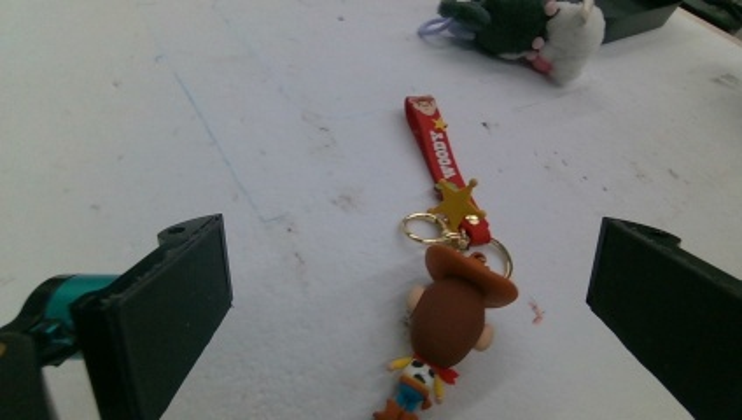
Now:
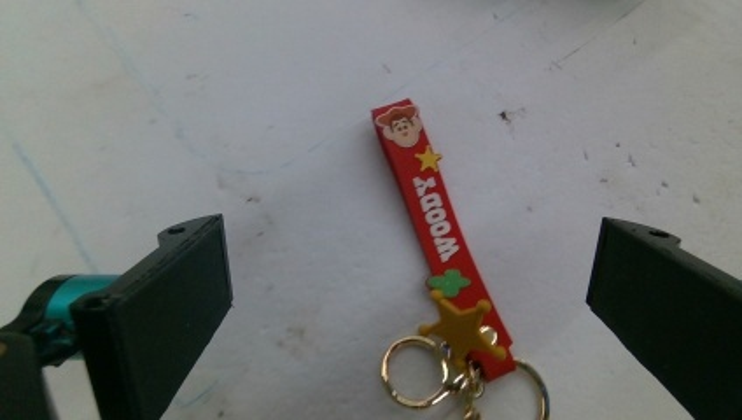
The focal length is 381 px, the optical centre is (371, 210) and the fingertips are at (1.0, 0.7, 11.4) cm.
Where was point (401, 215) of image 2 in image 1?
[418, 155]
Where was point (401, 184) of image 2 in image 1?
[421, 135]
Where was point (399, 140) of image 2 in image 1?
[423, 111]
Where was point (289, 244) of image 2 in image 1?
[345, 154]
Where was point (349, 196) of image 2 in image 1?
[385, 140]
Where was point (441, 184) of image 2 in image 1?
[446, 139]
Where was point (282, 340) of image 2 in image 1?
[335, 201]
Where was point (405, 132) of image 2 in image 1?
[426, 108]
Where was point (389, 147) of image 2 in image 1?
[416, 113]
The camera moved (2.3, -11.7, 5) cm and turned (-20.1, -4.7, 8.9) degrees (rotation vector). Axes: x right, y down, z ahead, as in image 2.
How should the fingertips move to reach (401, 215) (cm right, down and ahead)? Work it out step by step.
Same point in image 1: (418, 155)
Lens distortion: small
Without the rotation = (418, 155) rotated by (20.1, 4.7, -8.9) degrees = (437, -7)
Disparity in y = -7 - 215 = -222 px
Pixels from centre = -7 - 210 = -217 px
Depth = (focal length * move down - pixels from centre * move ahead) / disparity = (381 * (-11.7) - (-217) * 5) / (-222) = (-4457.7 - (-1085)) / (-222) = -3372.7 / (-222) = 15.2 cm
Right of the camera = (x - centre x) * depth / focal length = (401 - 371) * 15.2 / 381 = 1.2 cm
Down from the camera = (y - centre y) * depth / focal length = (215 - 210) * 15.2 / 381 = 0.2 cm
From the fingertips = (right, down, depth) - fingertips = (1.2, 0.2, 15.2) - (1.0, 0.7, 11.4) = (0.2, -0.5, 3.8) cm
Between the fingers? no
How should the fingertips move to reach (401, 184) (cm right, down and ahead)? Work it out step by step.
Same point in image 1: (421, 135)
Lens distortion: small
Without the rotation = (421, 135) rotated by (20.1, 4.7, -8.9) degrees = (438, -34)
Disparity in y = -34 - 184 = -218 px
Pixels from centre = -34 - 210 = -244 px
Depth = (focal length * move down - pixels from centre * move ahead) / disparity = (381 * (-11.7) - (-244) * 5) / (-218) = (-4457.7 - (-1220)) / (-218) = -3237.7 / (-218) = 14.9 cm
Right of the camera = (x - centre x) * depth / focal length = (401 - 371) * 14.9 / 381 = 1.2 cm
Down from the camera = (y - centre y) * depth / focal length = (184 - 210) * 14.9 / 381 = -1.0 cm
From the fingertips = (right, down, depth) - fingertips = (1.2, -1.0, 14.9) - (1.0, 0.7, 11.4) = (0.2, -1.7, 3.5) cm
Between the fingers? no
